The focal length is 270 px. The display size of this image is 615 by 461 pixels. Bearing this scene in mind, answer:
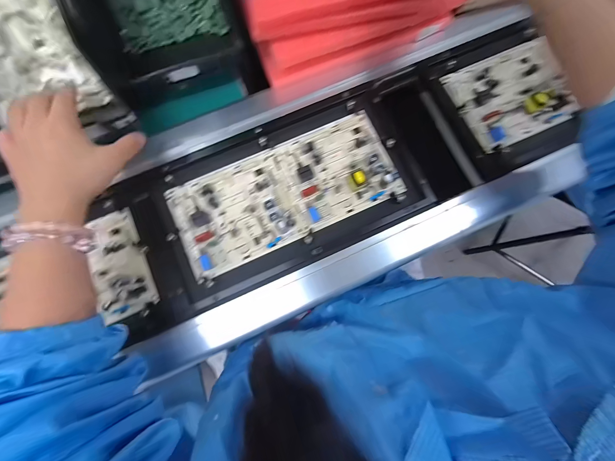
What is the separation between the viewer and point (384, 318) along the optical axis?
0.924 feet

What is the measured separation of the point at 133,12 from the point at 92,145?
210 millimetres

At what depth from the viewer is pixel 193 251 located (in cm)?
33.8

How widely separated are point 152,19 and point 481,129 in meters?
0.456

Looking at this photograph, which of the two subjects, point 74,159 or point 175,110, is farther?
point 175,110

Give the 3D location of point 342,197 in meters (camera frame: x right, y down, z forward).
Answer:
(0.046, -0.044, 0.356)

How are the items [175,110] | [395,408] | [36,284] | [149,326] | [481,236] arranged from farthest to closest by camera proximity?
1. [481,236]
2. [175,110]
3. [149,326]
4. [36,284]
5. [395,408]

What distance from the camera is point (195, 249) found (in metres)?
0.339

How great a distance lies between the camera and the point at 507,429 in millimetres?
152

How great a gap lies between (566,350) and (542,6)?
1.028 ft

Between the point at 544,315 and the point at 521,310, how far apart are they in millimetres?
14

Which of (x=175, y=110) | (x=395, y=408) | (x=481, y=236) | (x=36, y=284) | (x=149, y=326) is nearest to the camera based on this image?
(x=395, y=408)

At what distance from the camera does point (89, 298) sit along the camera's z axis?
0.241 m

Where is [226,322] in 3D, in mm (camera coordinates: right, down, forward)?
(-187, 212, 624)

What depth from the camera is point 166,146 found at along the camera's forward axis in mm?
374

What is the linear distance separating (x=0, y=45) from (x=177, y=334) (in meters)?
0.391

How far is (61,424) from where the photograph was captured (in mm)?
176

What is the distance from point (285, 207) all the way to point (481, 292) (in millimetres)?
231

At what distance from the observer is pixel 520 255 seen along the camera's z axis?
1173 millimetres

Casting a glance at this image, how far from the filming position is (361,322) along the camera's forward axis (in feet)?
0.944

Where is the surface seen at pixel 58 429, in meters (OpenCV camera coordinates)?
(-0.160, 0.128, 0.173)

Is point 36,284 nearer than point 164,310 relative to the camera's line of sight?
Yes

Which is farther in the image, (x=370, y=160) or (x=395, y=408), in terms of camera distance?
(x=370, y=160)
